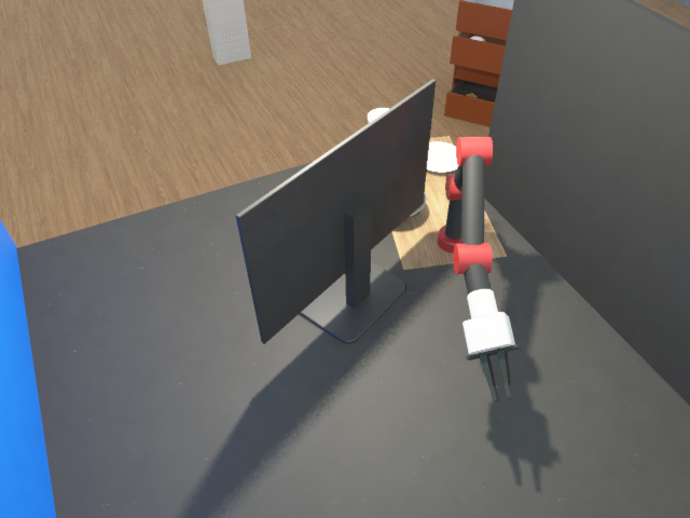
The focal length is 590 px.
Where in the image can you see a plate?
(441, 157)

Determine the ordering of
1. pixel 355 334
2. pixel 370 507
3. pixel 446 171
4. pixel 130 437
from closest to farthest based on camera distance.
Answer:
pixel 370 507 < pixel 130 437 < pixel 355 334 < pixel 446 171

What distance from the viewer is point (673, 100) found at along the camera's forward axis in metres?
1.270

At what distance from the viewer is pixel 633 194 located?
1.462m

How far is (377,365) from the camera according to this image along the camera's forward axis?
1208 mm

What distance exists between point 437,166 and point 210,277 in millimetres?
703

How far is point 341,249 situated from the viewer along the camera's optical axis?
1180mm

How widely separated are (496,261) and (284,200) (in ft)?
2.148

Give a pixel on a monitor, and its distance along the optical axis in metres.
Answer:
(336, 226), 1.123 metres

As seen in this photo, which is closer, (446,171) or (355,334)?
(355,334)

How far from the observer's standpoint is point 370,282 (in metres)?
1.298

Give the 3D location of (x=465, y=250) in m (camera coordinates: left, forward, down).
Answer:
(-0.223, 1.081, -0.015)

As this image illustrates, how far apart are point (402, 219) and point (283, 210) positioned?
0.443m

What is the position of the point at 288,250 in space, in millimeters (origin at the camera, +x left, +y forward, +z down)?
(99, 1033, -14)

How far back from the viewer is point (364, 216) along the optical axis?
1.135 metres

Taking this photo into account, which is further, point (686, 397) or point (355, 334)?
point (686, 397)

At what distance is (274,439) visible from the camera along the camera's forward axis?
110.1 cm

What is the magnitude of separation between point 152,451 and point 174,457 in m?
0.043

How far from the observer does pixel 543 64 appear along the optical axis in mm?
1607
